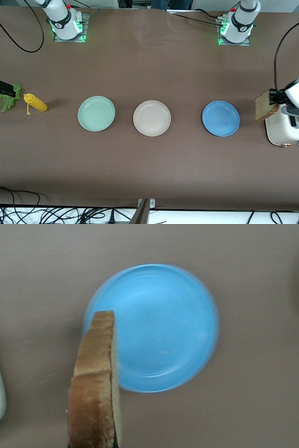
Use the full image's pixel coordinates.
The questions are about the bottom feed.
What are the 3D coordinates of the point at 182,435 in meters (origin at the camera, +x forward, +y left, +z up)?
(0.530, -0.055, -0.172)

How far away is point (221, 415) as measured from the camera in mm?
536

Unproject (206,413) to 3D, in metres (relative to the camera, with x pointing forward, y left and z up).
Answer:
(0.530, -0.095, -0.132)

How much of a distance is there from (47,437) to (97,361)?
40.3cm

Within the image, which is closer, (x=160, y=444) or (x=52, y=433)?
(x=52, y=433)

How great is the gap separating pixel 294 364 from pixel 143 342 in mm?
269

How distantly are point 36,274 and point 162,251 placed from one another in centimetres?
19.3

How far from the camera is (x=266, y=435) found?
1.846 ft

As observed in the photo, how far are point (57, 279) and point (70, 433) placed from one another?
1.146 feet

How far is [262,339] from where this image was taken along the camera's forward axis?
520 millimetres

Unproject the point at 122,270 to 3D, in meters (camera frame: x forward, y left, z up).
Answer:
(0.447, 0.041, 0.100)

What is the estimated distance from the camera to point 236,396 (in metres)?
0.53

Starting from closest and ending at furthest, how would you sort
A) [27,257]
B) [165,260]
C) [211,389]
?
[27,257], [165,260], [211,389]

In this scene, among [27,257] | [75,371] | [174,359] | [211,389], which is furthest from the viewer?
[211,389]

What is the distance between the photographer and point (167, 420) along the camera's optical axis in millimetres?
518

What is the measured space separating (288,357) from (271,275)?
0.14 m

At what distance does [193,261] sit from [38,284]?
0.24 m

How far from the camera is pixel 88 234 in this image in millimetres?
425

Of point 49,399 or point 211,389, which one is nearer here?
point 49,399

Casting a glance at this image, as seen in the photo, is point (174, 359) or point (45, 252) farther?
point (174, 359)

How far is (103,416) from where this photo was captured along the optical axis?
0.394ft

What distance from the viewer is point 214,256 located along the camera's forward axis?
1.548 feet

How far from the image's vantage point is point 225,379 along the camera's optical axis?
1.715 ft
